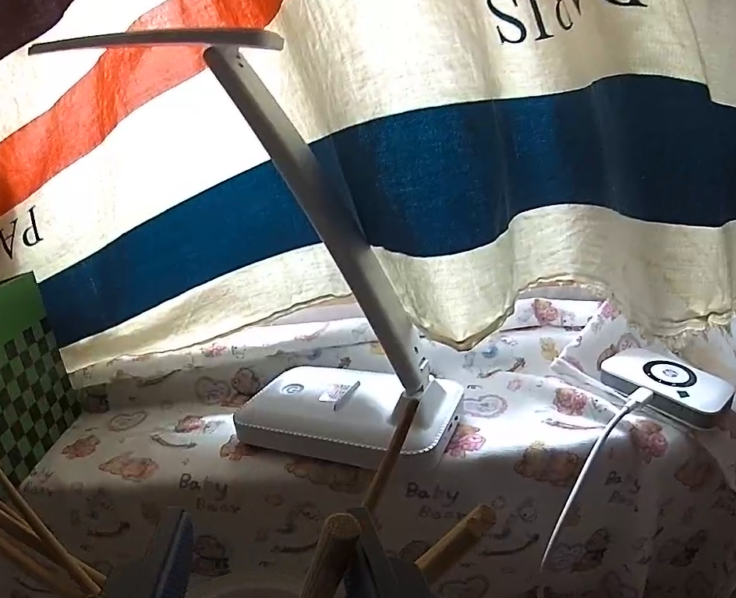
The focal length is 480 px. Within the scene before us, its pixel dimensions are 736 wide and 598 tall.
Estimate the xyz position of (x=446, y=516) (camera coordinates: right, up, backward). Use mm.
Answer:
(50, -123, -256)

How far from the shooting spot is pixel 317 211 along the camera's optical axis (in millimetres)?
245

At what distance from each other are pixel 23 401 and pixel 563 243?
378mm

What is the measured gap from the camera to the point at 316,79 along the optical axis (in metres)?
0.23

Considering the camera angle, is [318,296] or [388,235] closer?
[388,235]

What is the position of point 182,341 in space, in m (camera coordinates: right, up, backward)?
(-0.139, -0.030, -0.342)

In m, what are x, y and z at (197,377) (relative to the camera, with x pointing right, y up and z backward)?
(-0.131, -0.059, -0.349)

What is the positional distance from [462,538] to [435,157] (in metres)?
0.15

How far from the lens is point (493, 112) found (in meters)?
0.22

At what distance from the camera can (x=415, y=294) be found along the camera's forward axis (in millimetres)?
238

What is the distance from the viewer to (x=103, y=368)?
34.5 cm

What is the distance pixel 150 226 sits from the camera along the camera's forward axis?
0.32 meters

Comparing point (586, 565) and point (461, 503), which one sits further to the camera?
point (586, 565)

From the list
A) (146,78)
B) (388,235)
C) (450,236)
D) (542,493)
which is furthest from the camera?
(146,78)

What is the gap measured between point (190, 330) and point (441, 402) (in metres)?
0.19

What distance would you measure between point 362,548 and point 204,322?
0.27 meters

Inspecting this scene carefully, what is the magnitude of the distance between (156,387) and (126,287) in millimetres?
84

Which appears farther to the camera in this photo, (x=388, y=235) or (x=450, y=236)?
(x=388, y=235)

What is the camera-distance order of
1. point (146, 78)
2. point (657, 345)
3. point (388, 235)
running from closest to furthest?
point (388, 235) < point (146, 78) < point (657, 345)

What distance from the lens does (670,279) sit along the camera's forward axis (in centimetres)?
18.7

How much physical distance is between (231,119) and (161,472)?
0.23 m

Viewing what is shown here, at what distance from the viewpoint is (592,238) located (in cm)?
25.6

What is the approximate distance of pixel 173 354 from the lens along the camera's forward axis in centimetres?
34.8
